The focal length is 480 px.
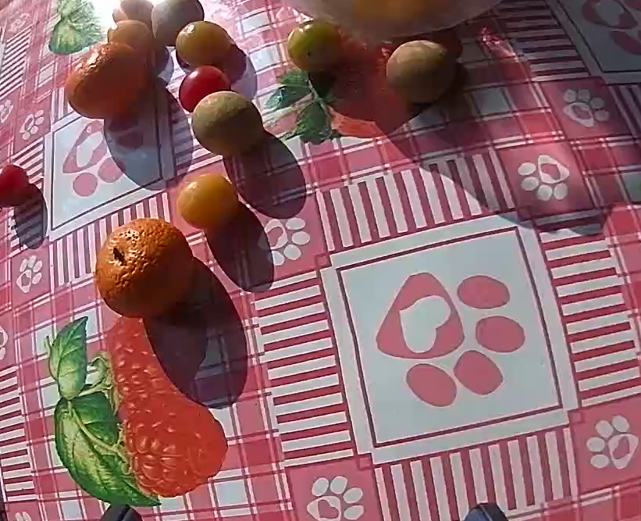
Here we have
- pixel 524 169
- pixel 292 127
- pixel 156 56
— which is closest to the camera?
pixel 524 169

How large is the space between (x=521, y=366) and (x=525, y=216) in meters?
0.05

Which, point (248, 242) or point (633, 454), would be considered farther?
point (248, 242)

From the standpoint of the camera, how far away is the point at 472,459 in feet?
0.46

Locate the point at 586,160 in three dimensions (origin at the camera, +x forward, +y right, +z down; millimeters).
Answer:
(157, 97, -43)

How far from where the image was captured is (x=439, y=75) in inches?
6.33

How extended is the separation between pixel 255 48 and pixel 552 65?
4.95 inches

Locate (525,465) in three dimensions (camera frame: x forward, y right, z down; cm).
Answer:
(13.5, 6.8, 6.2)

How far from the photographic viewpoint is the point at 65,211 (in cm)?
20.7

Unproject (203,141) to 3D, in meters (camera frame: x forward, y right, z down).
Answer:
(0.177, -0.043, -0.047)

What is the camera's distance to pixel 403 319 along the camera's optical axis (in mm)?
157

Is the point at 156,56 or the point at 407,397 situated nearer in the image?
the point at 407,397

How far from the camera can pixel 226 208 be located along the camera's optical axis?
172 millimetres

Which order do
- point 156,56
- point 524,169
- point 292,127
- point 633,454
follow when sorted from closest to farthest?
point 633,454
point 524,169
point 292,127
point 156,56

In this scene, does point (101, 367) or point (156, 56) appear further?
point (156, 56)

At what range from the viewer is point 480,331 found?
150mm

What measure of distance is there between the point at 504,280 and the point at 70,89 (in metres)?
0.20

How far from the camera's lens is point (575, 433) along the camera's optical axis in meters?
0.13

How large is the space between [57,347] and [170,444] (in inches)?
2.86

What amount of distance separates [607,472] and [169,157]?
0.21 meters

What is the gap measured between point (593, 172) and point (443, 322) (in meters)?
0.08

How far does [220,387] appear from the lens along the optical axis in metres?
0.17

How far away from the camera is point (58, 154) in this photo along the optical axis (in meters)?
0.22
